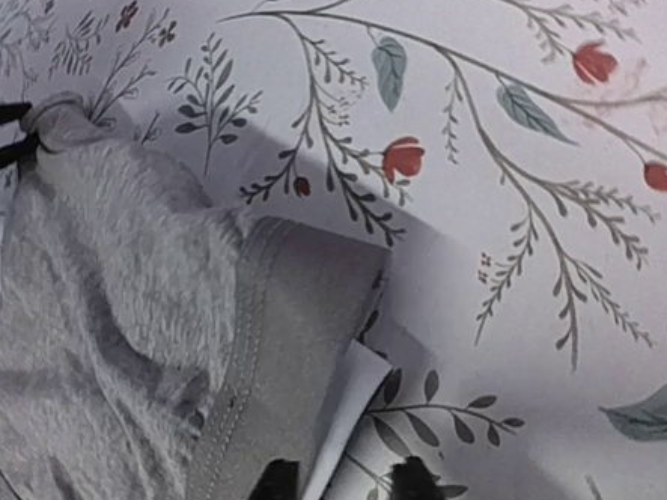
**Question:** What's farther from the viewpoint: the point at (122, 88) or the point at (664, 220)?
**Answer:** The point at (122, 88)

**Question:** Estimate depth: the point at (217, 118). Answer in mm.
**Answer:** Approx. 165 mm

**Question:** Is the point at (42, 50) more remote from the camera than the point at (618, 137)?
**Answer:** Yes

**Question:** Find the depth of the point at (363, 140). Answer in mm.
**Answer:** Approx. 133 mm

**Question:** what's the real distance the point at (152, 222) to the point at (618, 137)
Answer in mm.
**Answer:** Approx. 122 mm

